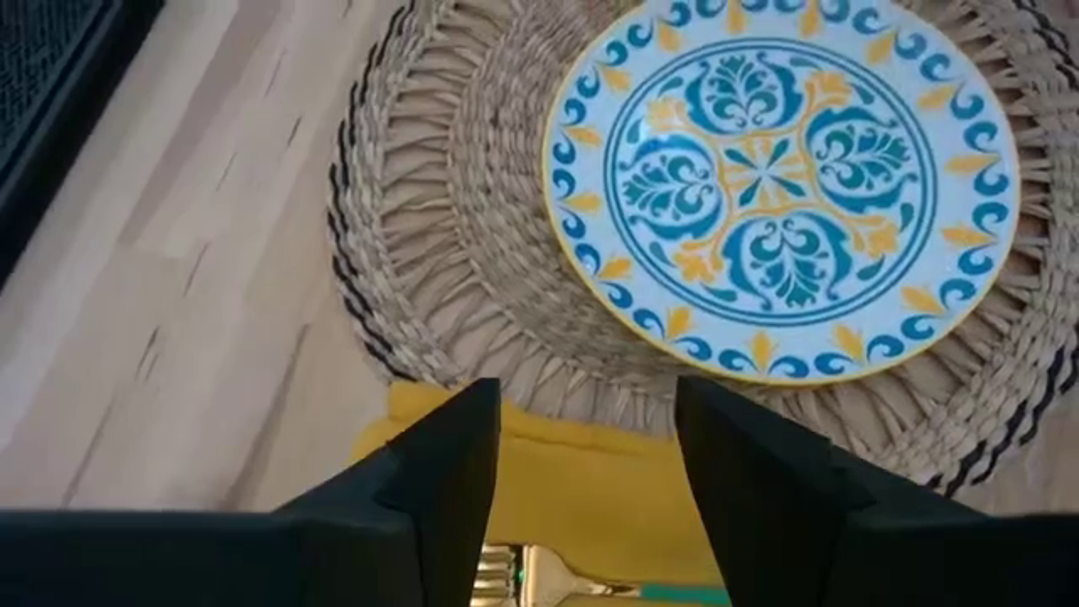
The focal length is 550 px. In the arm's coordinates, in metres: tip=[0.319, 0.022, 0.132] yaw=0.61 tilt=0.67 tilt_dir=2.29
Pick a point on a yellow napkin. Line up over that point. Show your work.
Yellow napkin: at (594, 498)
Spot straight below the gripper: (596, 447)
Gap right in the image ≈ -0.002 m
Gap up in the image ≈ -0.020 m
Image right, in the arm's axes = (cos(yaw), sin(yaw)) = (cos(0.61), sin(0.61)) = (0.820, 0.573)
Image up, in the arm's axes = (-sin(yaw), cos(yaw)) = (-0.573, 0.820)
Move = gap right × image right + gap up × image up = -0.002 × (0.820, 0.573) + (-0.020) × (-0.573, 0.820) = (0.010, -0.018) m
Target = tip + move = (0.319, 0.022) + (0.010, -0.018) = (0.329, 0.004) m
Distance to move = √(0.010² + (-0.018)²) = 0.021 m
Lined up to begin with (within 0.02 m)? 0.021 ≥ 0.02, so no
